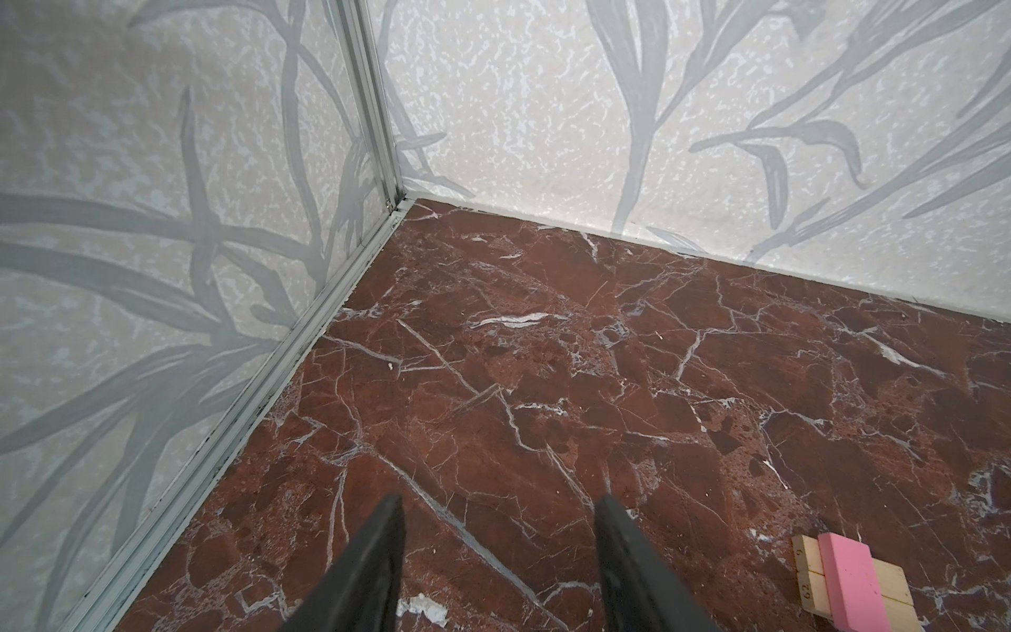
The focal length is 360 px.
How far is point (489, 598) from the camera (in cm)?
28.3
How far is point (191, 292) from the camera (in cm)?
35.2
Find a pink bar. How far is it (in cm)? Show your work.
Location: (851, 578)
Edge pixels: (827, 588), (877, 578)
Apparent size = sqrt((877 - 827)^2 + (588 - 578)^2) = 51 px
True size ≈ 3.7 cm
Depth = focal length * true size / apparent size = 360 * 3.7 / 51 = 26.1 cm
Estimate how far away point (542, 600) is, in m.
0.283
